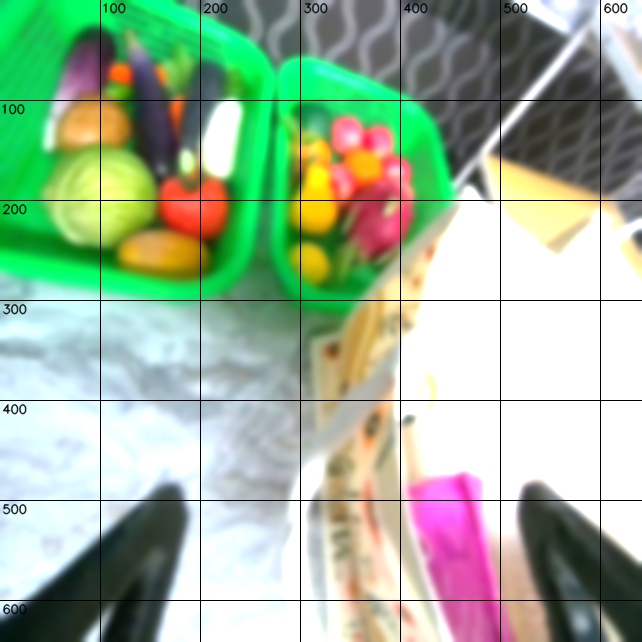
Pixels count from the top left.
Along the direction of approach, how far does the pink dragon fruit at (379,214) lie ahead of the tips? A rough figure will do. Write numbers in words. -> Four hundred four millimetres.
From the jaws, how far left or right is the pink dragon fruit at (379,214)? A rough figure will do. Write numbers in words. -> Thirty-eight millimetres to the right.
